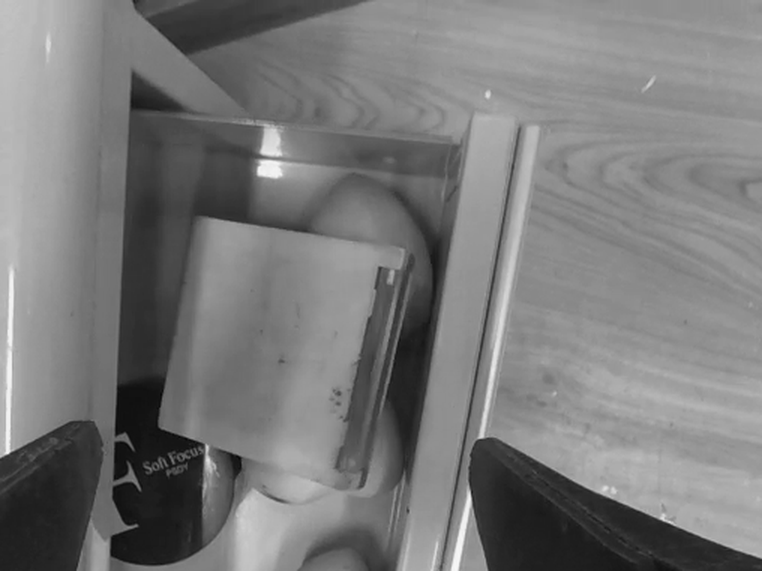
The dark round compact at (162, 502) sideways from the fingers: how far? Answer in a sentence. The side-to-side move that centers the gripper on the dark round compact at (162, 502) is 4.1 centimetres to the left.
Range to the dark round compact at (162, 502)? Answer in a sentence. The camera sees the dark round compact at (162, 502) at a depth of 21.7 centimetres.
